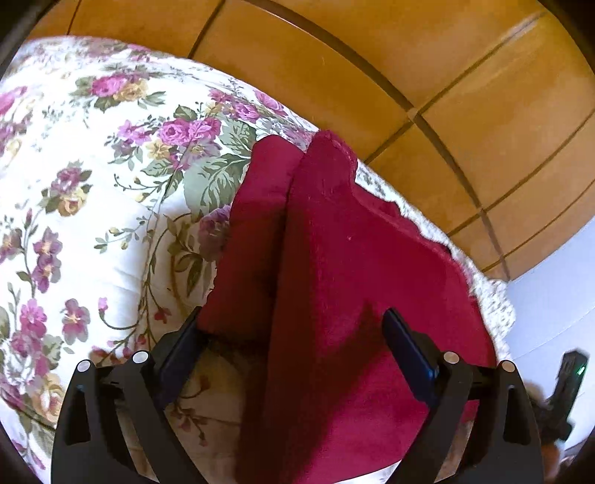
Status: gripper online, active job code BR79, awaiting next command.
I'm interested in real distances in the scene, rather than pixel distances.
The spot at pixel (x=402, y=83) to the spot at pixel (x=453, y=218), how far?
Approx. 0.419 metres
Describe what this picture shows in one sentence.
A dark gripper reaches toward a folded red cloth lying on a white floral fabric, with orange-brown tiles behind it.
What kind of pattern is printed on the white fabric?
Flowers and leaves
Estimate the real-world distance between the tiled flooring seen at (x=446, y=93) and the spot at pixel (x=202, y=182).
Approx. 0.456 metres
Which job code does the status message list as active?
BR79
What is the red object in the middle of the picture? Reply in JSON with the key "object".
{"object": "folded cloth"}
What distance is the tiled flooring seen at (x=446, y=93) from the camera at?
Approx. 0.293 metres
How far does the camera sit from the spot at pixel (x=202, y=182)?
Approx. 0.150 metres
